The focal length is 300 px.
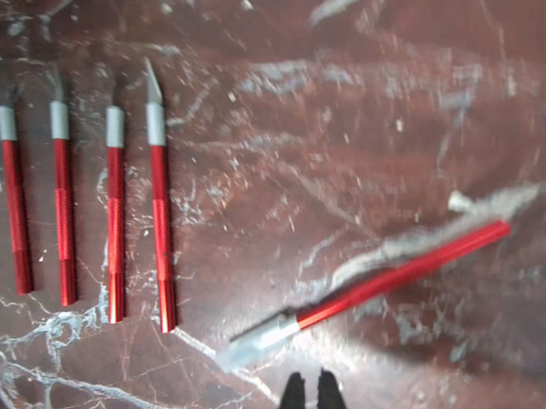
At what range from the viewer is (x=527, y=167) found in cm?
10.9

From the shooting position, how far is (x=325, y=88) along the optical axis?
0.461 feet

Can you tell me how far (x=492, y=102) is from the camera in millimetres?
113

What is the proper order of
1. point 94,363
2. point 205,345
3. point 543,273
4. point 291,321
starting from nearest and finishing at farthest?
point 543,273 → point 291,321 → point 205,345 → point 94,363

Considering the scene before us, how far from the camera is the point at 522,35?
0.357ft

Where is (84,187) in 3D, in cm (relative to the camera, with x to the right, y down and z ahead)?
(-11.3, -0.9, 20.2)

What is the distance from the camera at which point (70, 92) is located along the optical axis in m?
0.205

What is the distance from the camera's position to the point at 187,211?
17.3 centimetres

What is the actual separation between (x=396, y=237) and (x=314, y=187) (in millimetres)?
43

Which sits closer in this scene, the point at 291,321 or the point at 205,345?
the point at 291,321

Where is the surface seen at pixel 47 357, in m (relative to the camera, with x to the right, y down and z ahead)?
(-0.149, 0.096, 0.221)

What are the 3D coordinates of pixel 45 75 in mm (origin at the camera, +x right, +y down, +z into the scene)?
(-141, -76, 213)

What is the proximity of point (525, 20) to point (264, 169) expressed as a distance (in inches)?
4.77

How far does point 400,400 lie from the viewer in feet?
0.423

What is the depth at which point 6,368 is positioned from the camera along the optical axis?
238 mm

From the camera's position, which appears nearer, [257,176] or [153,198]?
[257,176]

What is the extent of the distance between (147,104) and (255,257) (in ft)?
0.332

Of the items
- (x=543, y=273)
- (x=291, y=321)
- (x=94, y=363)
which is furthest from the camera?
(x=94, y=363)

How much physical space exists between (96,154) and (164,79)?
62 mm

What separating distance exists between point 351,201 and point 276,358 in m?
0.083

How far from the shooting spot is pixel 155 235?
17.2 centimetres

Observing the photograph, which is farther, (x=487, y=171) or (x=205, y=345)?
(x=205, y=345)

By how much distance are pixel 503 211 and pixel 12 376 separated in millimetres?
320
